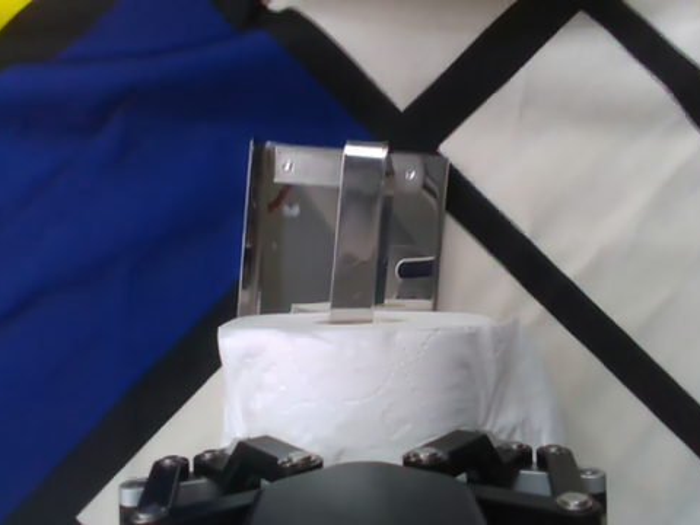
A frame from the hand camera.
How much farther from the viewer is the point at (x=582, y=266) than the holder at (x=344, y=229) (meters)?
0.072
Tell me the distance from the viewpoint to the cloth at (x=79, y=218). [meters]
0.344
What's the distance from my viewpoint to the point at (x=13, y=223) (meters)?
0.344
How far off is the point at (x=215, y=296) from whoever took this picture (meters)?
0.345
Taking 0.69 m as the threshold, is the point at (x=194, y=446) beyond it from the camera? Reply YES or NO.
NO
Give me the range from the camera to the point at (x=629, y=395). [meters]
0.347
